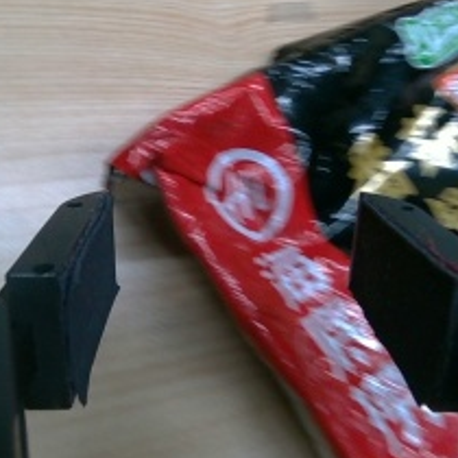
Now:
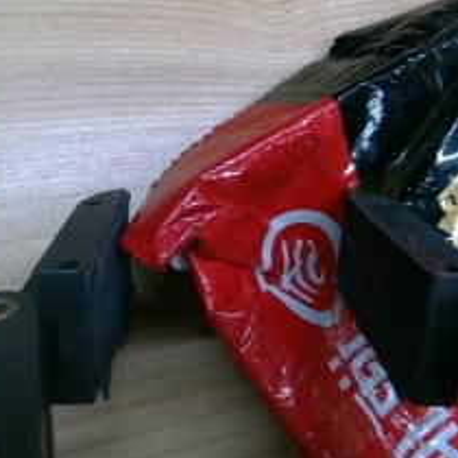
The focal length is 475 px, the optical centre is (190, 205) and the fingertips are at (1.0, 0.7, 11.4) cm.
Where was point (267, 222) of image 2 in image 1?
[216, 154]
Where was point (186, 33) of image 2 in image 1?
[162, 44]
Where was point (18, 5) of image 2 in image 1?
[36, 20]
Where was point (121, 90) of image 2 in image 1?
[110, 82]
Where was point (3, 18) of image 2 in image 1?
[25, 29]
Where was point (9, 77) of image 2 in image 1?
[28, 70]
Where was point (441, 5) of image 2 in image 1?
[350, 25]
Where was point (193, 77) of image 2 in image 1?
[165, 75]
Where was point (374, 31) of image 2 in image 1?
[301, 42]
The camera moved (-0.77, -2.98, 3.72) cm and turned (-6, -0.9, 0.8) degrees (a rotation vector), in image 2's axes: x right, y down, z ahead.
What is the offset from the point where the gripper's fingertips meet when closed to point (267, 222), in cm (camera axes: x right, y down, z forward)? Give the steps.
In image 1: (216, 154)
Lens distortion: small
Corrected for the turn = (216, 154) rotated by (6, 0.9, -0.8) degrees = (223, 102)
Disparity in y = 102 - 222 = -120 px
Pixels from centre = 102 - 205 = -103 px
Depth = (focal length · move down - pixels from centre · move ahead) / disparity = (475 · (-2.98) - (-103) · 3.72) / (-120) = (-1415.5 - (-383.16)) / (-120) = -1032.34 / (-120) = 8.6 cm
Right of the camera = (x - centre x) · depth / focal length = (267 - 190) · 8.6 / 475 = 1.4 cm
Down from the camera = (y - centre y) · depth / focal length = (222 - 205) · 8.6 / 475 = 0.3 cm
From the fingertips = (right, down, depth) - fingertips = (1.4, 0.3, 8.6) - (1.0, 0.7, 11.4) = (0.4, -0.4, -2.8) cm
Between the fingers? maybe
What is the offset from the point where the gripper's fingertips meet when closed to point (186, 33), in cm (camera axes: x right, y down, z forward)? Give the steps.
In image 1: (162, 44)
Lens distortion: small
Corrected for the turn = (162, 44) rotated by (6, 0.9, -0.8) degrees = (166, -13)
Disparity in y = -13 - 33 = -46 px
Pixels from centre = -13 - 205 = -218 px
Depth = (focal length · move down - pixels from centre · move ahead) / disparity = (475 · (-2.98) - (-218) · 3.72) / (-46) = (-1415.5 - (-810.96)) / (-46) = -604.54 / (-46) = 13.1 cm
Right of the camera = (x - centre x) · depth / focal length = (186 - 190) · 13.1 / 475 = -0.1 cm
Down from the camera = (y - centre y) · depth / focal length = (33 - 205) · 13.1 / 475 = -4.7 cm
From the fingertips = (right, down, depth) - fingertips = (-0.1, -4.7, 13.1) - (1.0, 0.7, 11.4) = (-1.1, -5.4, 1.7) cm
Between the fingers? no
